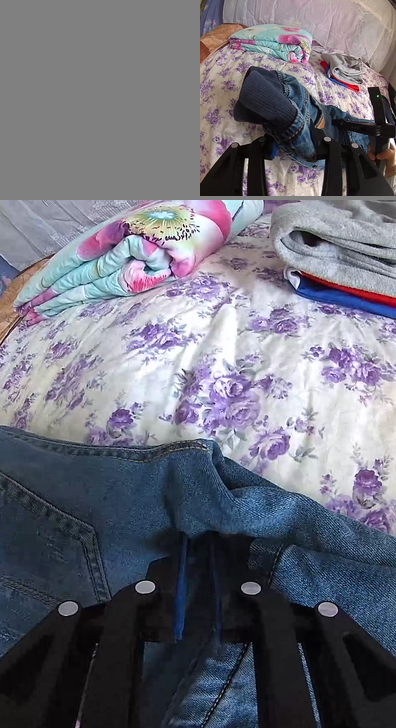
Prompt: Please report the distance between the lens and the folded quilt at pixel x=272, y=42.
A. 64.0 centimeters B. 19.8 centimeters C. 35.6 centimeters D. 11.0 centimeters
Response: C

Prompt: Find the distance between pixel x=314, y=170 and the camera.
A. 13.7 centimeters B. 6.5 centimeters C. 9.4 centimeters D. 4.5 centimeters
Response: A

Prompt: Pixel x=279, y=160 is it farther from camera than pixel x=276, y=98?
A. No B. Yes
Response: B

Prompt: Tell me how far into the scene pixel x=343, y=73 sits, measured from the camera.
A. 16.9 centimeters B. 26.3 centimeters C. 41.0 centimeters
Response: C

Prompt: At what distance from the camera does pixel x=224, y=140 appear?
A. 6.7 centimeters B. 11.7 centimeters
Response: B

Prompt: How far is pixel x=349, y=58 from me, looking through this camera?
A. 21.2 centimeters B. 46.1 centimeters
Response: B

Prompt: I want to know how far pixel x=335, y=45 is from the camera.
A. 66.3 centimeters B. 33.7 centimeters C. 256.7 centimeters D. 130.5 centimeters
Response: A

